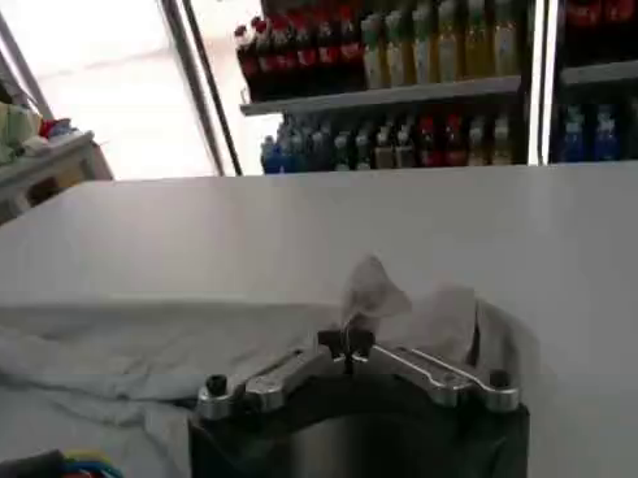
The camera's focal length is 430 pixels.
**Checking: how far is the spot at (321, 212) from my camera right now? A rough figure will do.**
I'd estimate 55 cm.

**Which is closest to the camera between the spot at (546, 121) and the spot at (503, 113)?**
The spot at (546, 121), by the look of it.

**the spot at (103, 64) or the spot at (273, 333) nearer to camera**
It looks like the spot at (273, 333) is nearer.

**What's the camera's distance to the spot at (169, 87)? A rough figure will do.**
Maybe 238 cm.

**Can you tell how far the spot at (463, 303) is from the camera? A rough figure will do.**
Somewhere near 34 cm.

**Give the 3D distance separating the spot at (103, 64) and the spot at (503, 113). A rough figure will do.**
The distance is about 220 cm.

